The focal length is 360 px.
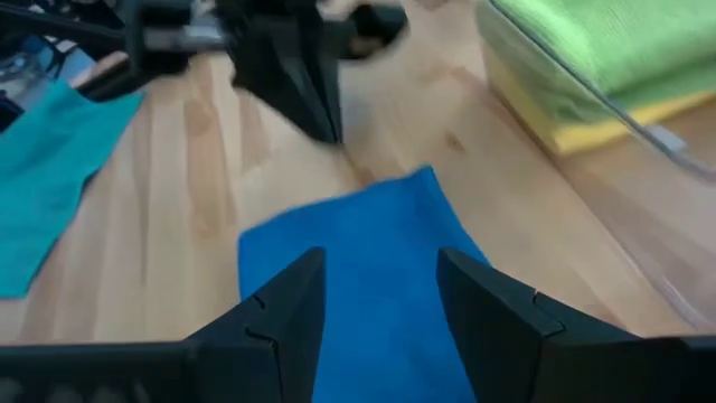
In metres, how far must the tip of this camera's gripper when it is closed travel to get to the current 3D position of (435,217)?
0.125

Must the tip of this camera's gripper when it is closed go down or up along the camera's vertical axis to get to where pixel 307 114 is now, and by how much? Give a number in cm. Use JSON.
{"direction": "up", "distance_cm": 7.0}

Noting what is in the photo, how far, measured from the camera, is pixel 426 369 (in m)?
0.181

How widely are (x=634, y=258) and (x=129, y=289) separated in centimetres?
33.9

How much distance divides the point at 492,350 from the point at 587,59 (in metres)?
0.165

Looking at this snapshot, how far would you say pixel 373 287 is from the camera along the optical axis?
216 mm

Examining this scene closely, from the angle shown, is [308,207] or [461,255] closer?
[461,255]

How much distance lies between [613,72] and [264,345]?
0.203 meters

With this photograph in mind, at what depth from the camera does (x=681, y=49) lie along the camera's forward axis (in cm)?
17.0

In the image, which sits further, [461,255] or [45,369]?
[461,255]

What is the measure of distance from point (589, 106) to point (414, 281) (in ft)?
0.424

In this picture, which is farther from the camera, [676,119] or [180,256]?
[180,256]

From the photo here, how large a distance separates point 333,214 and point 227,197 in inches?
4.22

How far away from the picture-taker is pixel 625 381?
1.75 inches

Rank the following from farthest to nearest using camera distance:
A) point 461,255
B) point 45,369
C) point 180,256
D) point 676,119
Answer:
1. point 180,256
2. point 676,119
3. point 461,255
4. point 45,369

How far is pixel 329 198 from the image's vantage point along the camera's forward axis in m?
0.269

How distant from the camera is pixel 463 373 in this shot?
175mm

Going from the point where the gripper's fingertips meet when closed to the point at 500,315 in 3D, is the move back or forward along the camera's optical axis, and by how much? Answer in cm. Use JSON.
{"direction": "back", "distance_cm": 3.7}

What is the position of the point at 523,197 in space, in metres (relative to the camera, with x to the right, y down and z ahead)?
(0.100, -0.001, 0.216)

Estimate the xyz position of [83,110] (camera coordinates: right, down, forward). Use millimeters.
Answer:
(-360, -119, 477)

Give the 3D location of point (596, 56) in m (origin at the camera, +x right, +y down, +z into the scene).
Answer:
(0.120, -0.071, 0.179)

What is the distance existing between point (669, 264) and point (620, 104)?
8.2 cm

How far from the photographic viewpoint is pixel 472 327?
0.084m

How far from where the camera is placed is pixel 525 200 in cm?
21.5

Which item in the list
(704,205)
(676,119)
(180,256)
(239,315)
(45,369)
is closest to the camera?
(45,369)

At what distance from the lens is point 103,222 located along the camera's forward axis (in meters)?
0.353

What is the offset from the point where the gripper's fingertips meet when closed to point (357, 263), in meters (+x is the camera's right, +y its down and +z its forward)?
(-0.009, 0.021, 0.120)
